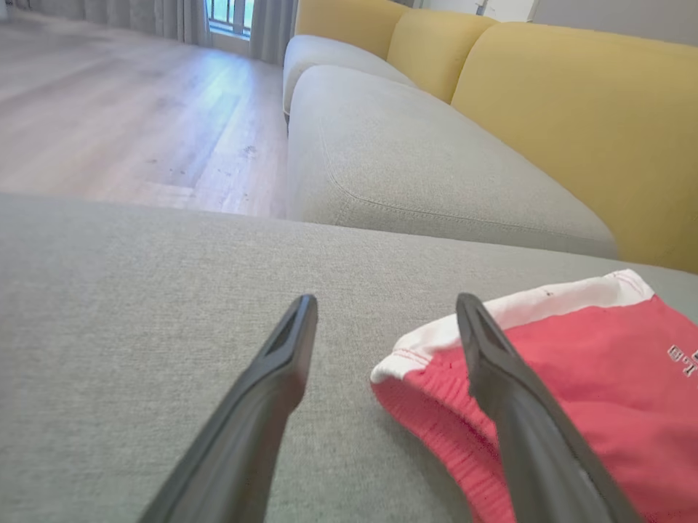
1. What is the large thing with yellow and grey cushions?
It is a sofa with yellow back cushions and grey seats.
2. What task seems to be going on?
Picking up a piece of red and white fabric.
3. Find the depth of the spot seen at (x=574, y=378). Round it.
6 in
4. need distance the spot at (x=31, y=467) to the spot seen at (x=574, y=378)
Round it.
9 in
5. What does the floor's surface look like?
It has a pale wood-grain look.
